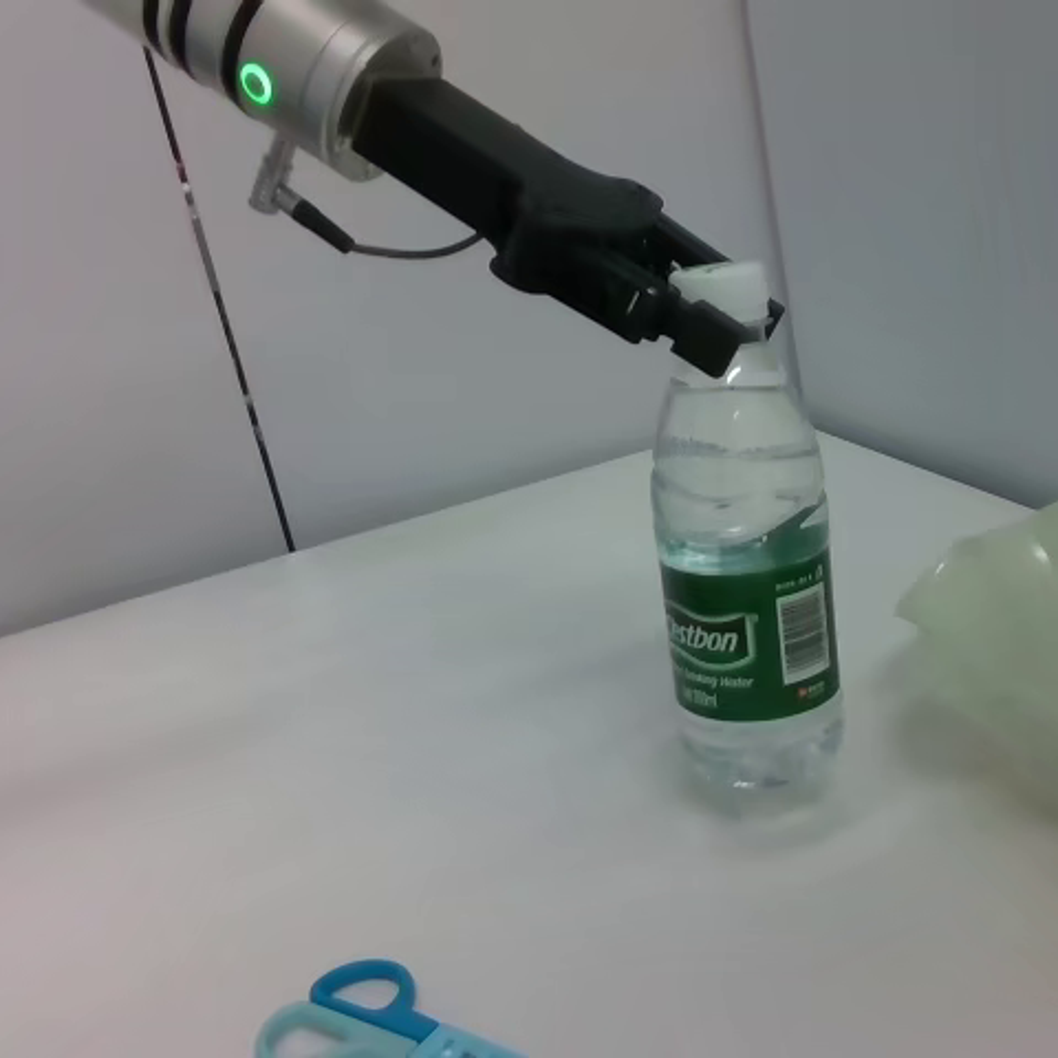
| the bottle est. width | 58 mm |
